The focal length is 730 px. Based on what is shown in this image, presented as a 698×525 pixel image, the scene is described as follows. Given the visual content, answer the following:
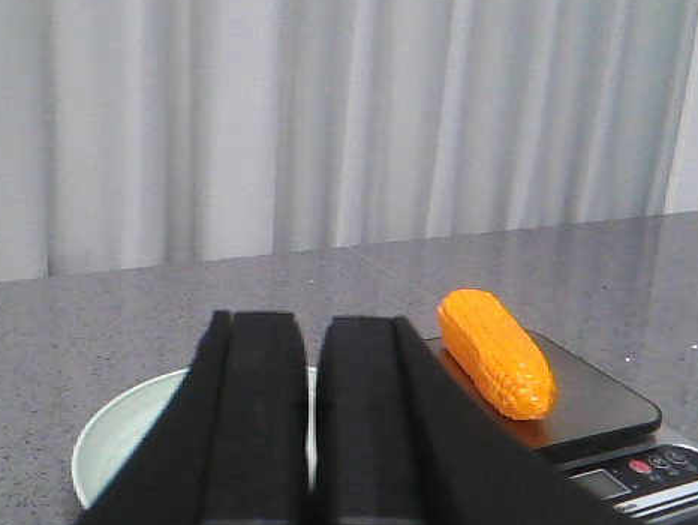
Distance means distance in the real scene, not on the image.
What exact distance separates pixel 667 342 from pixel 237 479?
67.1 centimetres

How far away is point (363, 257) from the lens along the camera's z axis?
85.8 centimetres

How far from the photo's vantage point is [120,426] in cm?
45.6

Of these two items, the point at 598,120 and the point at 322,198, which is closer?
the point at 322,198

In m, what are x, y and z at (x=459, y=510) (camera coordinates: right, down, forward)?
(0.010, 0.022, 0.069)

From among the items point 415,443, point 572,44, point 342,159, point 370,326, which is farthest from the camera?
point 572,44

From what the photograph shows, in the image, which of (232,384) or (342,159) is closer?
(232,384)

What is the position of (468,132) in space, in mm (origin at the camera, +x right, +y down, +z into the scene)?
(148, -161, 908)

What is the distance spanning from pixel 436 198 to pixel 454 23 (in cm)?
20.9

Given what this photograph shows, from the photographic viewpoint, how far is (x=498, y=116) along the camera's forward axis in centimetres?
92.7

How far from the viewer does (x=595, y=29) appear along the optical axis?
983 mm

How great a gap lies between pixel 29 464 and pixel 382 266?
469mm

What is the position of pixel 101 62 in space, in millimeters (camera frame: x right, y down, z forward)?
(-242, -195, 696)

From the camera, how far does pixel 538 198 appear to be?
101.5 centimetres

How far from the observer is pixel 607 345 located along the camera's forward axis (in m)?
0.666

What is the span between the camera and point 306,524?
3.00 inches

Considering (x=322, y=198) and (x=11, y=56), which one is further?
(x=322, y=198)

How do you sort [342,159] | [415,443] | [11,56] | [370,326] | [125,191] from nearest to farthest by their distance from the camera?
[415,443] → [370,326] → [11,56] → [125,191] → [342,159]

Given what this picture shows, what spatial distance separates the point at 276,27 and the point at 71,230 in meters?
0.299

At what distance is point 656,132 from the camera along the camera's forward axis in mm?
1116

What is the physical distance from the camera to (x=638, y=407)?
0.486 m

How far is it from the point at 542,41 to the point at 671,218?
39.0 cm

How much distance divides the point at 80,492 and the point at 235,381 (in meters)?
0.319
